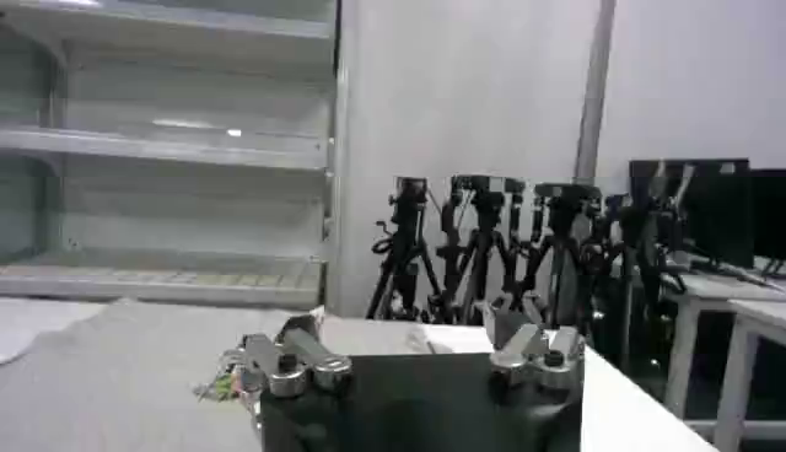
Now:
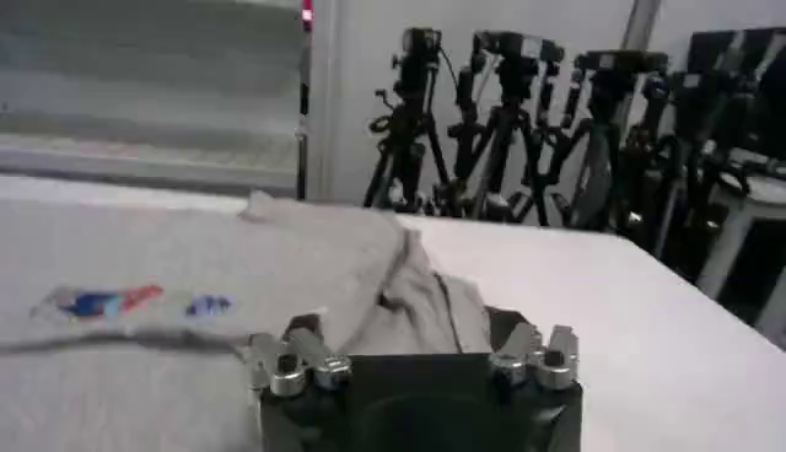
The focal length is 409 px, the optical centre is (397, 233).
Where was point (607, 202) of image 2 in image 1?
[575, 302]
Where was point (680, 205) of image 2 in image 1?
[639, 302]
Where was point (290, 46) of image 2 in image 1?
[308, 188]
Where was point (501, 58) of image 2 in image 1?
[474, 192]
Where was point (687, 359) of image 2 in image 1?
[592, 409]
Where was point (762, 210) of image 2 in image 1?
[706, 304]
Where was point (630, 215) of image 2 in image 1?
[594, 313]
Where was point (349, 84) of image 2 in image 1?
[353, 212]
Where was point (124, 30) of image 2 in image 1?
[178, 182]
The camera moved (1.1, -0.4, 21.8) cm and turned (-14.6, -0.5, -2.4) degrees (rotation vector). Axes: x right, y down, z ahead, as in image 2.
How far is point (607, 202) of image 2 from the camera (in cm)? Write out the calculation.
Match in image 1: (575, 302)
Lens distortion: small
Corrected for the turn = (575, 302) rotated by (14.6, 0.5, 2.4) degrees = (576, 205)
Disparity in x = 576 - 607 = -31 px
Pixels from centre = 576 - 397 = 179 px
Depth = (focal length × move right - pixels from centre × move ahead) / disparity = (409 × 1.1 - 179 × 21.8) / (-31) = (449.9 - 3902.2) / (-31) = -3452.3 / (-31) = 111.4 cm
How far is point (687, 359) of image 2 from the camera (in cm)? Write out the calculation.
Match in image 1: (592, 409)
Lens distortion: small
Corrected for the turn = (592, 409) rotated by (14.6, 0.5, 2.4) degrees = (577, 303)
Disparity in x = 577 - 687 = -110 px
Pixels from centre = 577 - 397 = 180 px
Depth = (focal length × move right - pixels from centre × move ahead) / disparity = (409 × 1.1 - 180 × 21.8) / (-110) = (449.9 - 3924) / (-110) = -3474.1 / (-110) = 31.6 cm
